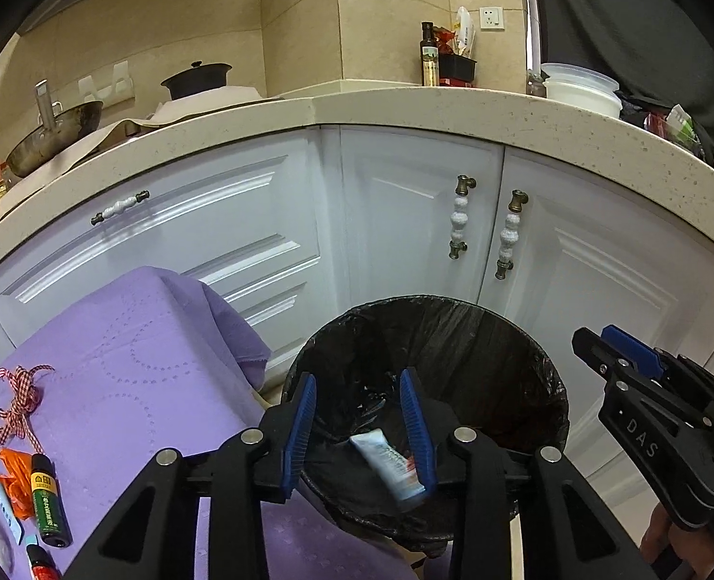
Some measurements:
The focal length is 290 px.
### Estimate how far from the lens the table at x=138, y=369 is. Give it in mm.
That's 178 millimetres.

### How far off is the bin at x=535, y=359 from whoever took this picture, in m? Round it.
The depth is 0.27 metres.

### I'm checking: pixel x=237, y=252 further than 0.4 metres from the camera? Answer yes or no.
Yes.

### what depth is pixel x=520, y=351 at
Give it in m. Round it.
Pixel x=520, y=351 sits about 0.29 metres away.

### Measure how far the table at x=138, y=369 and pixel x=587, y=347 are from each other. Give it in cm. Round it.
It comes to 31 centimetres.

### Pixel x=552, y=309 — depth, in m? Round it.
Roughly 0.32 metres from the viewpoint.

